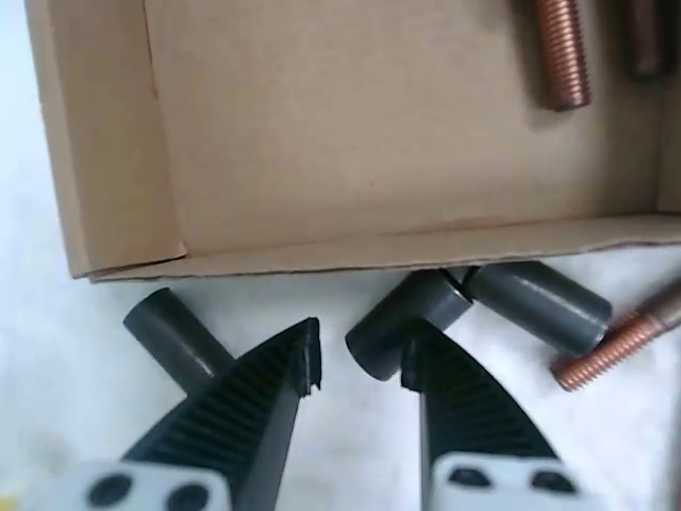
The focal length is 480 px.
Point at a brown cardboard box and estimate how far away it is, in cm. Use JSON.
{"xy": [319, 250], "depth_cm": 13.2}
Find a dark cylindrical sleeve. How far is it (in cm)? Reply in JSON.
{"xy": [410, 313], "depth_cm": 13.5}
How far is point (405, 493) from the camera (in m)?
0.153
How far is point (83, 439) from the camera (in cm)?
17.8
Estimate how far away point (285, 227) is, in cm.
14.8
